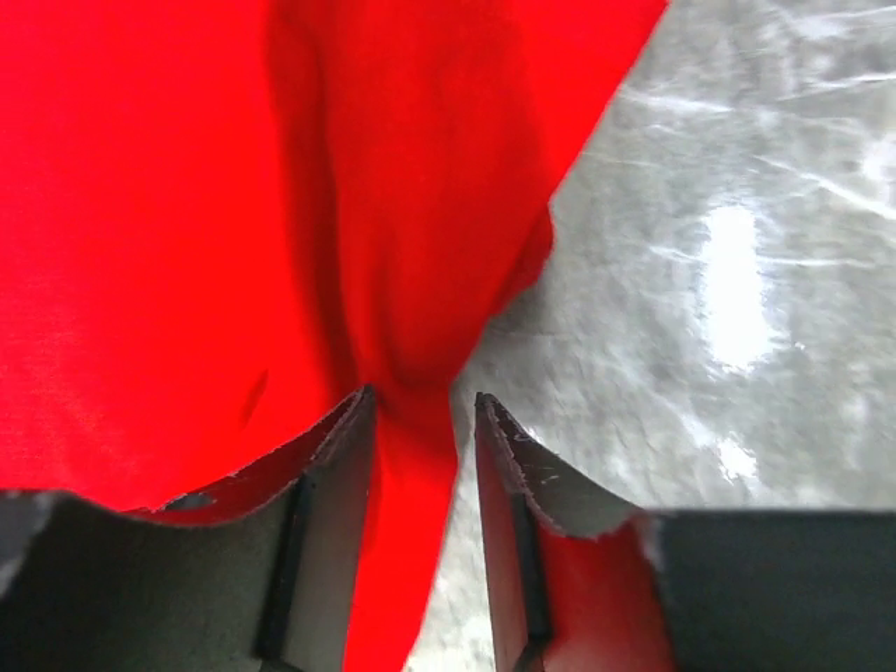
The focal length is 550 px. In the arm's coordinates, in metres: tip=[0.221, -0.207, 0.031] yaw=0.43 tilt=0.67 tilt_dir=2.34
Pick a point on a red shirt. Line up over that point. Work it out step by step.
Red shirt: pixel (168, 210)
Going straight down, the gripper lands at: (433, 393)
Gap right in the picture: about -0.087 m
Gap up in the picture: about 0.050 m
Picture right, in the arm's axes = (cos(yaw), sin(yaw)) = (cos(0.43), sin(0.43)) = (0.909, 0.417)
Picture up, in the arm's axes = (-sin(yaw), cos(yaw)) = (-0.417, 0.909)
Move = gap right * picture right + gap up * picture up = -0.087 * (0.909, 0.417) + 0.050 * (-0.417, 0.909) = (-0.100, 0.009) m
Goal = tip + move = (0.221, -0.207) + (-0.100, 0.009) = (0.121, -0.198) m
Distance to move = sqrt((-0.100)^2 + 0.009^2) = 0.100 m
Lined up before the move (within 0.02 m)? 0.100 >= 0.02, so no
